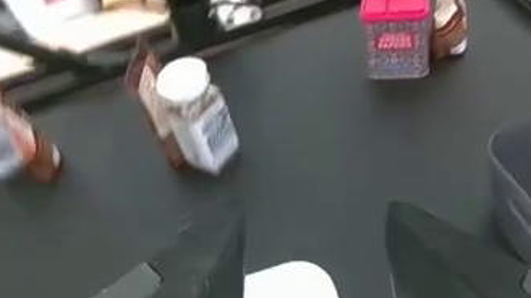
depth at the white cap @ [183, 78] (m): 0.459
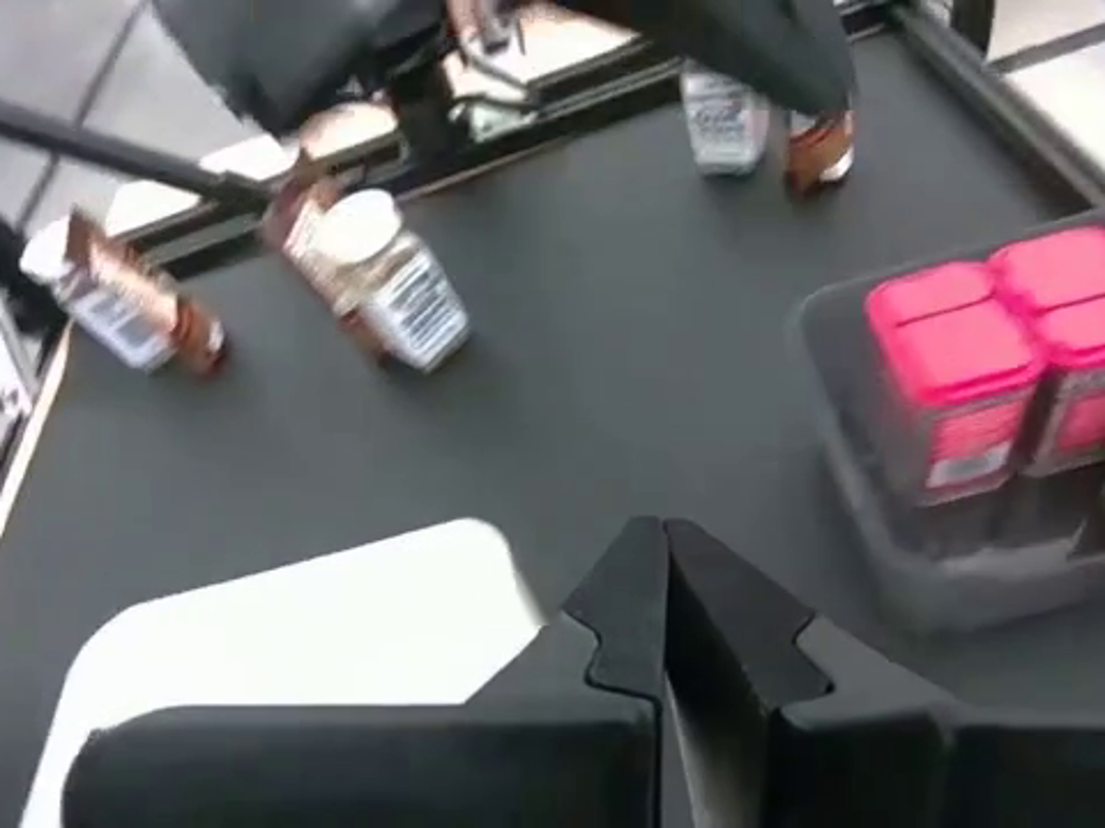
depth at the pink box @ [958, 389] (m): 0.276
